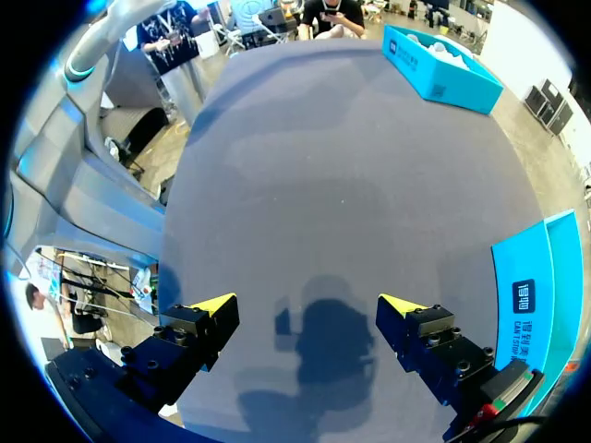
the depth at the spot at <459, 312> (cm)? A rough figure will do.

Roughly 22 centimetres.

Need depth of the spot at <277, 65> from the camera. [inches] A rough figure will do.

Around 19 inches.

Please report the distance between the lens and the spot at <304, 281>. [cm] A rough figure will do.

Approximately 27 centimetres.

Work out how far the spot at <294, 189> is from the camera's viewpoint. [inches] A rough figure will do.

That's 13 inches.

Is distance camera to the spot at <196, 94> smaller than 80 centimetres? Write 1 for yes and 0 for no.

0

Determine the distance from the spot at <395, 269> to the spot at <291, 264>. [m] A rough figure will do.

Close to 0.15 metres.

